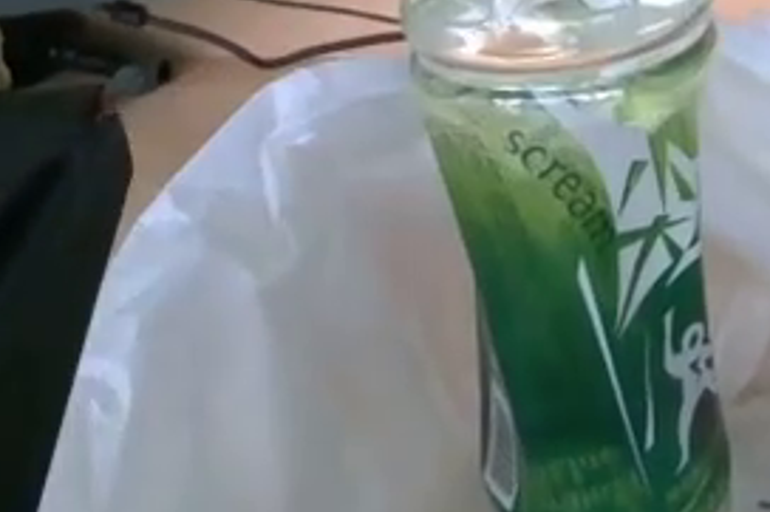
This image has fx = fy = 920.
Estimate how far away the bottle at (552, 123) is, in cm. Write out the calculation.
Physical size ≈ 5.6 cm
Edges: (426, 128), (698, 119)
Size in pixels = √((698 − 426)² + (128 − 119)²) = 272 px
Distance = focal length × physical size ÷ size in pixels = 920 × 5.6 ÷ 272 = 18.9 cm
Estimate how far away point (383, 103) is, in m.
0.22
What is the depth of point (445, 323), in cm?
25.4
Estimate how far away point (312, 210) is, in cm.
21.7
